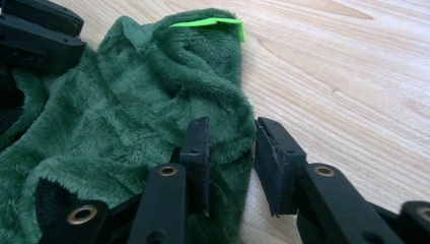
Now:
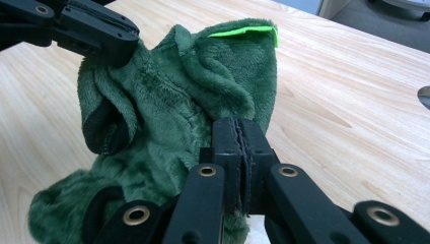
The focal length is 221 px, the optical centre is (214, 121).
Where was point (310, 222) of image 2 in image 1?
on the gripper
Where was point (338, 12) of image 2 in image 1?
out of view
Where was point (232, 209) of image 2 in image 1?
on the gripper
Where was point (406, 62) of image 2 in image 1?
out of view
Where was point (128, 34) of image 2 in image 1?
moved
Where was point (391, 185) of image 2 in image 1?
out of view
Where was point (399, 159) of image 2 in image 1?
out of view
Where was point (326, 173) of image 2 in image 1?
[340, 98]
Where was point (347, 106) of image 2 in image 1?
out of view
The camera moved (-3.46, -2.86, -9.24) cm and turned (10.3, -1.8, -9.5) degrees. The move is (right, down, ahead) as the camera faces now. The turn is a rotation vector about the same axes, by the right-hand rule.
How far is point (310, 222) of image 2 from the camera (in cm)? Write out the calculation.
Same point in image 1: it moves with the camera, so can't triangulate
Estimated depth ≈ 5.0 cm
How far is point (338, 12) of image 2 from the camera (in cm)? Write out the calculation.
Same point in image 1: out of view, so can't triangulate
Estimated depth ≈ 143.3 cm
